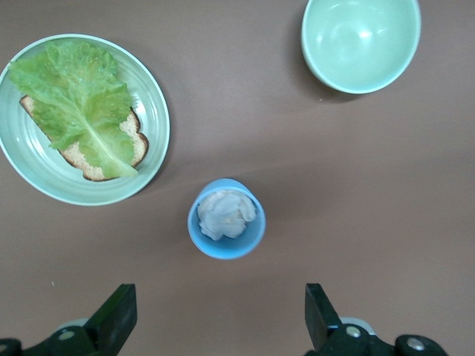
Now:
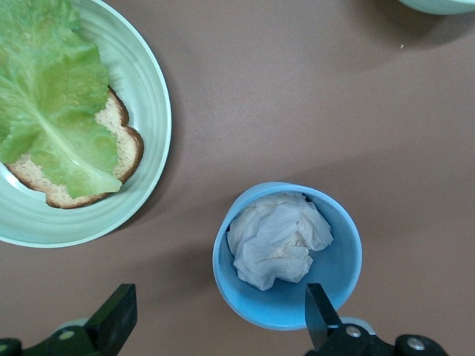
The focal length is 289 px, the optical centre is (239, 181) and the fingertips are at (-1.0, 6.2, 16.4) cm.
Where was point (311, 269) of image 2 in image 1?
[244, 231]
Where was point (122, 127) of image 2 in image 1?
[137, 133]
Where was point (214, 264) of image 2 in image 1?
[189, 222]
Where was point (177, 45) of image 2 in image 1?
[175, 81]
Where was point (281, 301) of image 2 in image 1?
[225, 246]
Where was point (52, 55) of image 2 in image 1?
[98, 88]
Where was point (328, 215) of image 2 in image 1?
[255, 202]
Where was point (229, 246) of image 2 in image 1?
[198, 214]
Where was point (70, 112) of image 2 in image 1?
[106, 123]
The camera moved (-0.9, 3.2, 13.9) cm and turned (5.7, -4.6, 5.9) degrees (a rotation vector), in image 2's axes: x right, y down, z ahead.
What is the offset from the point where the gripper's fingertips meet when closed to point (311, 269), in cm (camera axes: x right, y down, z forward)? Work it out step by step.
In image 1: (244, 231)
Lens distortion: small
Without the rotation = (244, 231) rotated by (-5.7, 4.6, -5.9) degrees = (274, 260)
Shift in x = 274 - 311 = -37 px
Pixels from centre = 274 - 239 = 35 px
Depth = (focal length * move right - pixels from centre * move ahead) / shift = (289 * (-0.9) - 35 * 13.9) / (-37) = (-260.1 - 486.5) / (-37) = -746.6 / (-37) = 20.2 cm
Right of the camera = (x - centre x) * depth / focal length = (311 - 239) * 20.2 / 289 = 5.0 cm
Down from the camera = (y - centre y) * depth / focal length = (269 - 181) * 20.2 / 289 = 6.2 cm
From the fingertips = (right, down, depth) - fingertips = (5.0, 6.2, 20.2) - (-1.0, 6.2, 16.4) = (6.0, 0.0, 3.8) cm
Would closing now pinch that exact spot? no
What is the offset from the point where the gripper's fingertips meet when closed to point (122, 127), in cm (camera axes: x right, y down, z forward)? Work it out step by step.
In image 1: (137, 133)
Lens distortion: small
Without the rotation = (137, 133) rotated by (-5.7, 4.6, -5.9) degrees = (160, 172)
Shift in y = 172 - 127 = 45 px
Pixels from centre = 172 - 181 = -9 px
Depth = (focal length * move down - pixels from centre * move ahead) / shift = (289 * 3.2 - (-9) * 13.9) / 45 = (924.8 - (-125.1)) / 45 = 1049.9 / 45 = 23.3 cm
Right of the camera = (x - centre x) * depth / focal length = (122 - 239) * 23.3 / 289 = -9.4 cm
Down from the camera = (y - centre y) * depth / focal length = (127 - 181) * 23.3 / 289 = -4.4 cm
From the fingertips = (right, down, depth) - fingertips = (-9.4, -4.4, 23.3) - (-1.0, 6.2, 16.4) = (-8.4, -10.6, 6.9) cm
Would closing now pinch that exact spot? no
